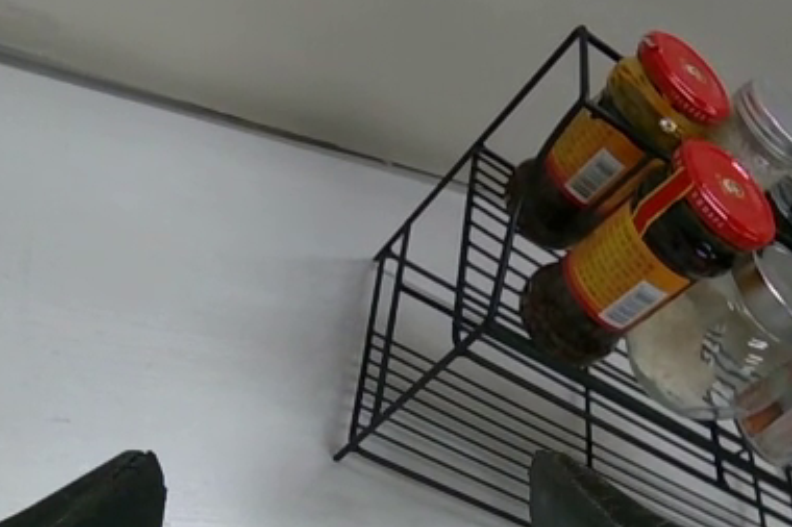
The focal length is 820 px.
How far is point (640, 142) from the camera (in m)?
0.463
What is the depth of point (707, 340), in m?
0.481
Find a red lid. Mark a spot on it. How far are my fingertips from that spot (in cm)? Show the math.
Where the fingertips would meet: pixel (344, 467), depth ~ 14.9 cm
Red lid: pixel (678, 73), depth ~ 44.8 cm
Forward = object depth - fingertip depth = 44.8 - 14.9 = 29.9 cm
Right of the fingertips ~ 17.2 cm
Down from the fingertips ~ -18.4 cm
Straight-line distance = sqrt(forward**2 + right**2 + down**2) = sqrt(29.9**2 + 17.2**2 + (-18.4)**2) = 39.1 cm
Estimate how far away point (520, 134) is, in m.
0.767
